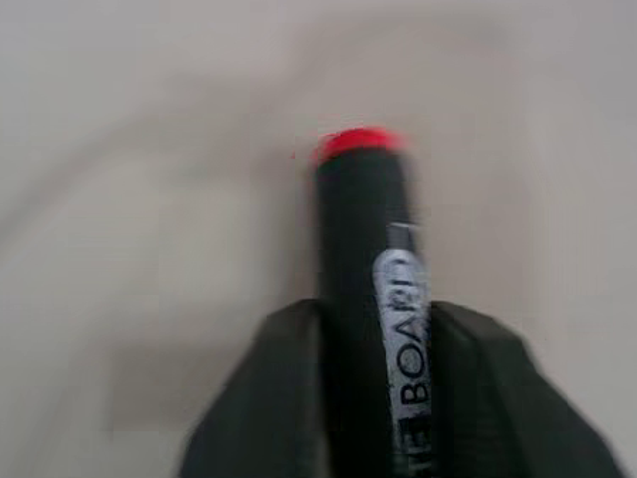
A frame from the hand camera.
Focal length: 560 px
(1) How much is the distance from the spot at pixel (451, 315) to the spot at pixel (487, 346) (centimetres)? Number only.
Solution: 1.3
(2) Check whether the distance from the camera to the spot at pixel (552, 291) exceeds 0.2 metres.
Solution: No
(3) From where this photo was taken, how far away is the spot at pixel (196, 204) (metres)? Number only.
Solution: 0.109
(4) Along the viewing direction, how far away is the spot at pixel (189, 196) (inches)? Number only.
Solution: 4.3
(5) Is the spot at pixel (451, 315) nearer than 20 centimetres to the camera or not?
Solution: Yes
